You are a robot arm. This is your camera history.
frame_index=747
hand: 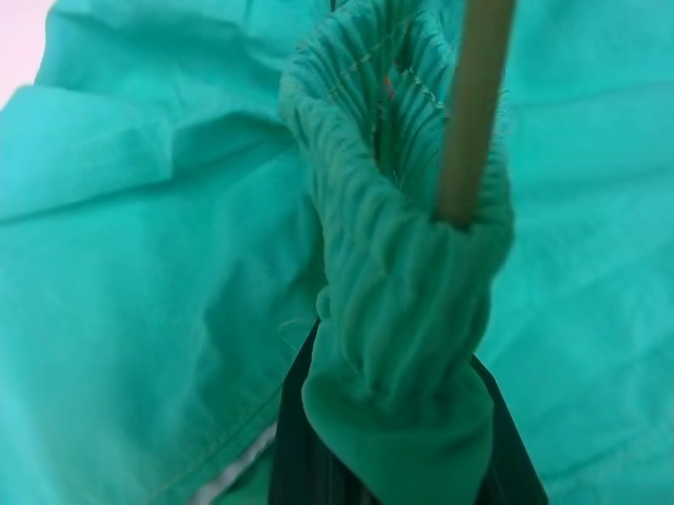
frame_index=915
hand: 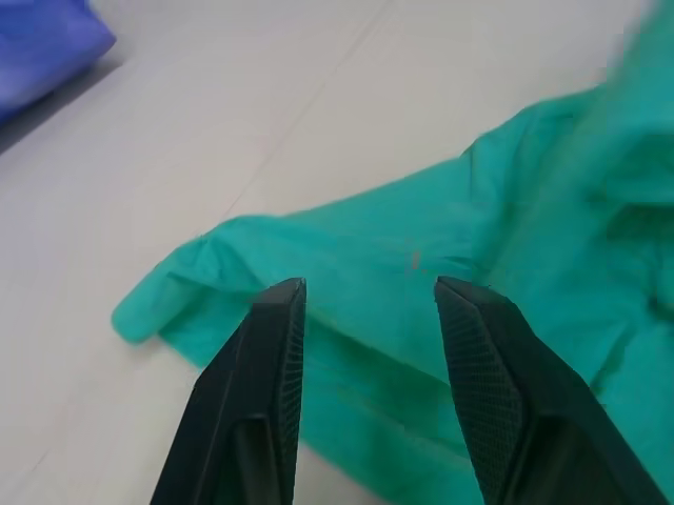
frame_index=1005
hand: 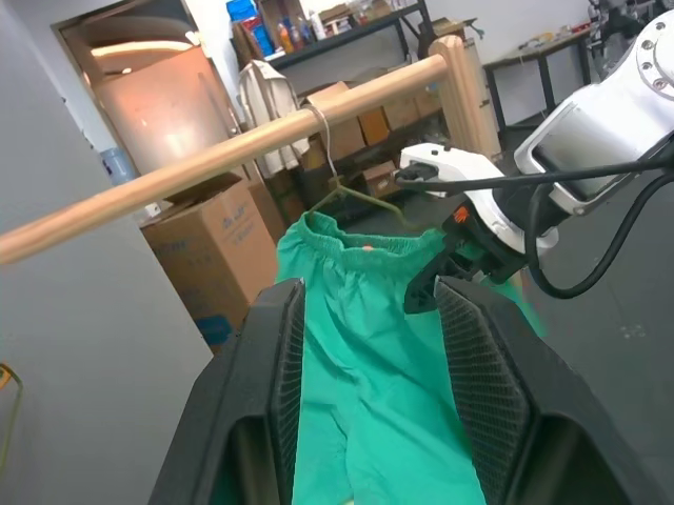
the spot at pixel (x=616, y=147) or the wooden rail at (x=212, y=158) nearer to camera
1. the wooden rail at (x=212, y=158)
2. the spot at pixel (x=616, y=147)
2
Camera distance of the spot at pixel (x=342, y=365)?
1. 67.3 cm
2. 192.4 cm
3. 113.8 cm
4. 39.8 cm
4
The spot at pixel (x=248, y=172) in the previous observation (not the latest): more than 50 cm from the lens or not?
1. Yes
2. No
2
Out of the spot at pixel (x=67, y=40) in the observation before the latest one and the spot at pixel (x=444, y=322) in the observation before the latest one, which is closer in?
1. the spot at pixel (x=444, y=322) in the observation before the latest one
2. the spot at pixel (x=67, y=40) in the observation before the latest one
1
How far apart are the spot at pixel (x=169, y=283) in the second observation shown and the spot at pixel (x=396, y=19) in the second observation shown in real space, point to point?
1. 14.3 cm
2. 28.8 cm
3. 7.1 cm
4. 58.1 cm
2
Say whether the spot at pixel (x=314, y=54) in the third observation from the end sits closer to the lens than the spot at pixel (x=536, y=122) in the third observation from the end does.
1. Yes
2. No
1
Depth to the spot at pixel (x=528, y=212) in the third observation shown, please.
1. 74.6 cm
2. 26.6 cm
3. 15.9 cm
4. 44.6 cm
2
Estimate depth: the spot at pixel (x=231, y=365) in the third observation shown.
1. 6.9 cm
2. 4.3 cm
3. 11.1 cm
1
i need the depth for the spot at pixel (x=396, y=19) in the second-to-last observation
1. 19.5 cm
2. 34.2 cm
2
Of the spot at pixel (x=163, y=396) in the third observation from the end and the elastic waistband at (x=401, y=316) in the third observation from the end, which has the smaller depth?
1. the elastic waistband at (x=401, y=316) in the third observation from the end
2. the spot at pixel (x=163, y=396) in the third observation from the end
1
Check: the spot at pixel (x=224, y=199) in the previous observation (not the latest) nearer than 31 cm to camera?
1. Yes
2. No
1
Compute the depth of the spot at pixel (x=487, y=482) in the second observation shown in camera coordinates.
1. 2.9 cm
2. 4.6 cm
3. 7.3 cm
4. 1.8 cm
3
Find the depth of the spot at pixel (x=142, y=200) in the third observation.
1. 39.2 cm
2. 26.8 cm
1
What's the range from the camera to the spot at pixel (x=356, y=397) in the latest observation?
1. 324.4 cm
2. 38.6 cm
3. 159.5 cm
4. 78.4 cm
2
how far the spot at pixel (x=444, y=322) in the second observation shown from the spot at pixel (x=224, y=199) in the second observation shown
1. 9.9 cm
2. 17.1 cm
2
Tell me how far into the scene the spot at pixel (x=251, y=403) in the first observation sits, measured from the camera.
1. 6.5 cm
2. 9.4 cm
2
